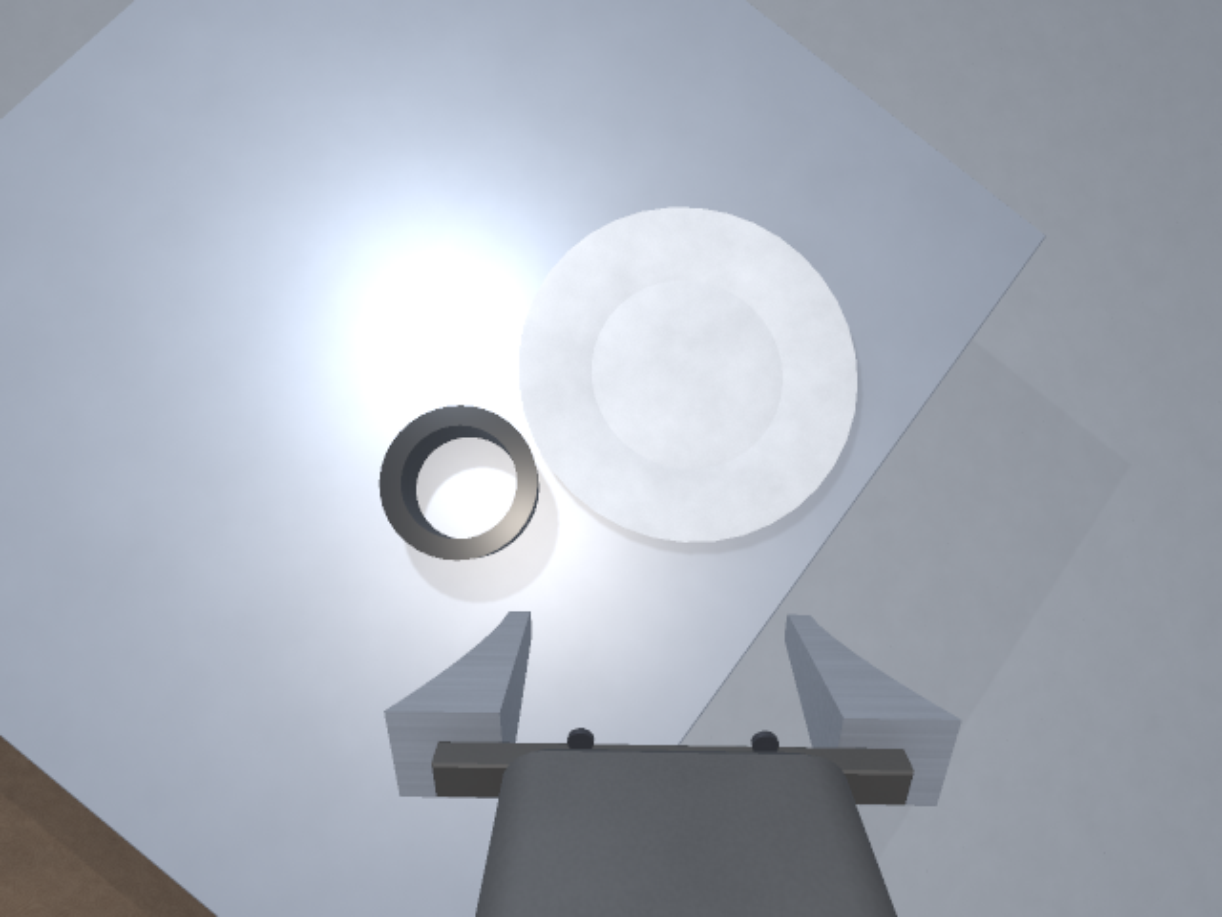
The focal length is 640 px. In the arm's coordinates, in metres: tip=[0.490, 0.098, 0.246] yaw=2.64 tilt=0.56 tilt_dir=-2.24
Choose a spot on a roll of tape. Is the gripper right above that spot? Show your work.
Roll of tape: at (417, 453)
Going straight down, the gripper lands at: (591, 573)
Gap right in the image ~ -0.124 m
Gap up in the image ~ 0.083 m
Image right, in the arm's axes = (cos(yaw), sin(yaw)) = (cos(2.64), sin(2.64)) = (-0.877, 0.481)
Image up, in the arm's axes = (-sin(yaw), cos(yaw)) = (-0.481, -0.877)
Move = gap right * image right + gap up * image up = -0.124 * (-0.877, 0.481) + 0.083 * (-0.481, -0.877) = (0.069, -0.132) m
Goal = tip + move = (0.490, 0.098) + (0.069, -0.132) = (0.559, -0.034) m
Length of the move = sqrt(0.069**2 + (-0.132)**2) = 0.149 m
Lined up (within 0.02 m)? 0.149 >= 0.02, so no
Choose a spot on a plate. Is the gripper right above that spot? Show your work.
Plate: at (688, 375)
Going straight down, the gripper lands at: (591, 573)
Gap right in the image ~ 0.072 m
Gap up in the image ~ 0.151 m
Image right, in the arm's axes = (cos(yaw), sin(yaw)) = (cos(2.64), sin(2.64)) = (-0.877, 0.481)
Image up, in the arm's axes = (-sin(yaw), cos(yaw)) = (-0.481, -0.877)
Move = gap right * image right + gap up * image up = 0.072 * (-0.877, 0.481) + 0.151 * (-0.481, -0.877) = (-0.136, -0.098) m
Goal = tip + move = (0.490, 0.098) + (-0.136, -0.098) = (0.354, 0.000) m
Length of the move = sqrt((-0.136)**2 + (-0.098)**2) = 0.168 m
Lined up (within 0.02 m)? 0.168 >= 0.02, so no
